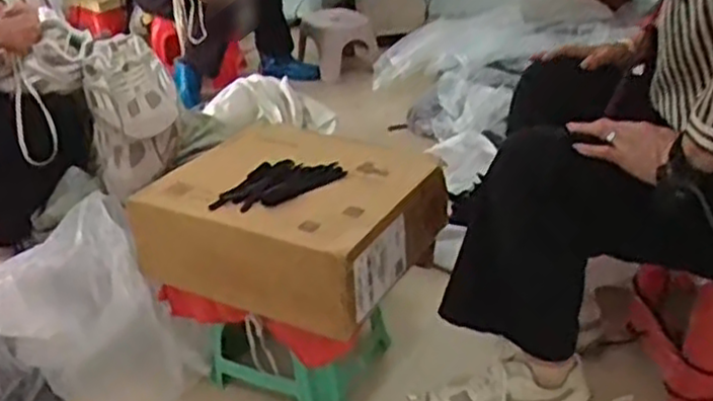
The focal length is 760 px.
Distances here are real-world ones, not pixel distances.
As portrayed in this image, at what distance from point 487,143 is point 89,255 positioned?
1.086m

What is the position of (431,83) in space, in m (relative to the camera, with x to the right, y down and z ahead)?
(0.234, -0.363, 2.355)

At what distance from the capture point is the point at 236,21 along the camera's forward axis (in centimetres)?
264.5

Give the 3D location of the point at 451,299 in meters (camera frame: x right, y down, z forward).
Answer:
(0.143, 0.149, 1.148)

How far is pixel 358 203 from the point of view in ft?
3.732

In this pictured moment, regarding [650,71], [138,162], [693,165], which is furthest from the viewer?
[138,162]

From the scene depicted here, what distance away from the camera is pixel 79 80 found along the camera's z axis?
153.0cm

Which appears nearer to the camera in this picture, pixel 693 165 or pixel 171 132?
pixel 693 165

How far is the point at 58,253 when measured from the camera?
3.823 feet

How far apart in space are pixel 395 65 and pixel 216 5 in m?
0.656

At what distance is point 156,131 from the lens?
145.1 centimetres

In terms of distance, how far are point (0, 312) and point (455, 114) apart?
4.466 feet

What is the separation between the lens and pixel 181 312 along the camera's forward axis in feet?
4.109

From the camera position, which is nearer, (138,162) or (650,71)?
(650,71)

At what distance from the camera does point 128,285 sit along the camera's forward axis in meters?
1.196

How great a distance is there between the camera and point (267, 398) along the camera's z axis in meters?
1.282

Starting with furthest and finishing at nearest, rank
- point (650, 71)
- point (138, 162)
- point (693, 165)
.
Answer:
point (138, 162) > point (650, 71) > point (693, 165)

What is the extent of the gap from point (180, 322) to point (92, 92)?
0.511 meters

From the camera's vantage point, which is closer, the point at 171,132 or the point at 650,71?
the point at 650,71

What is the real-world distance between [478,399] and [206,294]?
452 mm

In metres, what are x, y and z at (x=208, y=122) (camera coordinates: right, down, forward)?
(-0.366, -0.193, 1.870)

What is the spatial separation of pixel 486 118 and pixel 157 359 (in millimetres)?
1105

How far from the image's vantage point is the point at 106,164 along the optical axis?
149.9 cm
